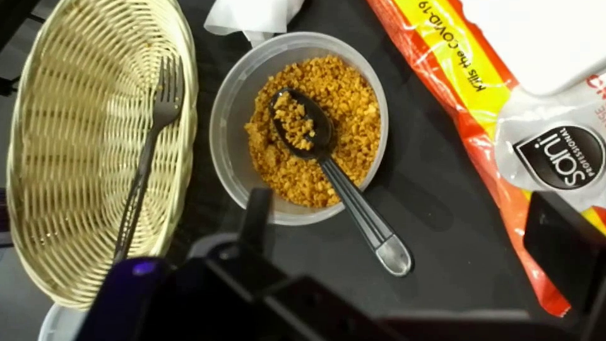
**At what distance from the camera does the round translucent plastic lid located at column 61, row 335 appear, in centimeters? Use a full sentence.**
Measured from the camera, the round translucent plastic lid located at column 61, row 335 is 38.9 cm away.

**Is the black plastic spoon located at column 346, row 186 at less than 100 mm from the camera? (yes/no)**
no

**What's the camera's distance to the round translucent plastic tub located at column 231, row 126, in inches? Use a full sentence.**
From the lens, the round translucent plastic tub located at column 231, row 126 is about 12.5 in away.

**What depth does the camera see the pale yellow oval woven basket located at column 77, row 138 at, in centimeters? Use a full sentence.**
From the viewpoint of this photo, the pale yellow oval woven basket located at column 77, row 138 is 38.0 cm away.

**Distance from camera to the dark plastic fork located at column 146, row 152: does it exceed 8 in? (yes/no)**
yes

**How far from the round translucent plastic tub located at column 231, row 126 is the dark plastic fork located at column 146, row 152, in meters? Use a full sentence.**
The distance of the dark plastic fork located at column 146, row 152 from the round translucent plastic tub located at column 231, row 126 is about 0.073 m.

